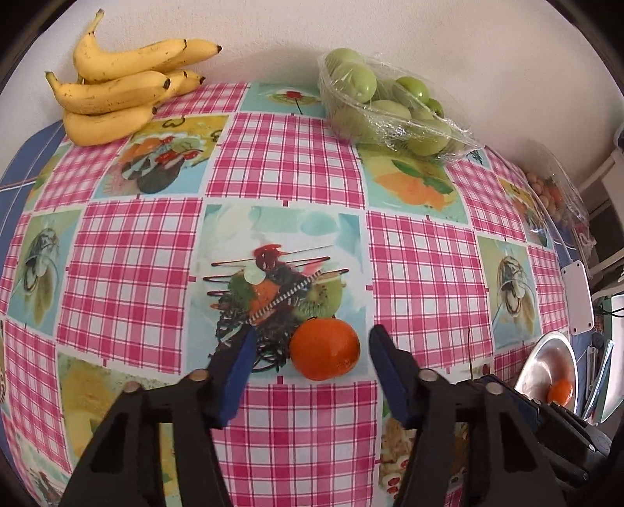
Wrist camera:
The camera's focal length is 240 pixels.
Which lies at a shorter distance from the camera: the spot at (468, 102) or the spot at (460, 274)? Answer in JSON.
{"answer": "spot at (460, 274)"}
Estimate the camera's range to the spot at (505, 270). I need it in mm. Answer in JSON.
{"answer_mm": 196}
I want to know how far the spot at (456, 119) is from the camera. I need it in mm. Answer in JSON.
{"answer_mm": 230}
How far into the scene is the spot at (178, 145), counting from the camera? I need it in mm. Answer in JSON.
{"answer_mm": 180}
